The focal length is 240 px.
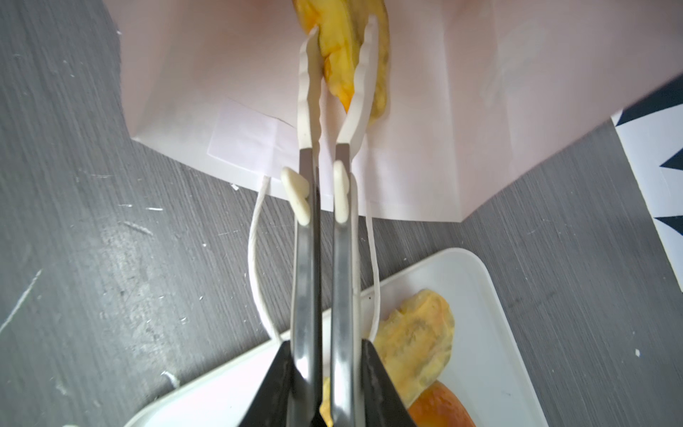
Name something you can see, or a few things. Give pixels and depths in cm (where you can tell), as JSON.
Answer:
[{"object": "white cord handle", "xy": [252, 258]}, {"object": "yellow pastry", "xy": [342, 56], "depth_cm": 14.8}]

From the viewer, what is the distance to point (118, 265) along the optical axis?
0.17 m

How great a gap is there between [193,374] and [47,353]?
9.1cm

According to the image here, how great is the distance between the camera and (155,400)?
0.533 ft

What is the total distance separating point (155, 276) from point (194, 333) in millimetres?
48

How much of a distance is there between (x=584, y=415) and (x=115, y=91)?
502 mm

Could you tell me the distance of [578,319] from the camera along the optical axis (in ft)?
0.82

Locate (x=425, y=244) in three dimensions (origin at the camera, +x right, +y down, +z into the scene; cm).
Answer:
(9.2, 2.5, 22.0)

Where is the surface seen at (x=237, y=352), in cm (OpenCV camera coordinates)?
(-6.5, 9.4, 17.6)

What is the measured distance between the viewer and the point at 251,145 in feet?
0.62

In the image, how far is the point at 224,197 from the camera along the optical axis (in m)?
0.19

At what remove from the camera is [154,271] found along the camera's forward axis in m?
0.17

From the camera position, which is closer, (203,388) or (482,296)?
(203,388)

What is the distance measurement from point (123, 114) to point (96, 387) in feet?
0.59

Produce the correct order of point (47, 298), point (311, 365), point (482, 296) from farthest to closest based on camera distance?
point (482, 296) > point (47, 298) > point (311, 365)

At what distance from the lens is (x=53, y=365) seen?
6.06 inches

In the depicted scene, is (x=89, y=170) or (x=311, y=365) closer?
(x=311, y=365)

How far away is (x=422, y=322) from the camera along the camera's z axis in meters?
0.18
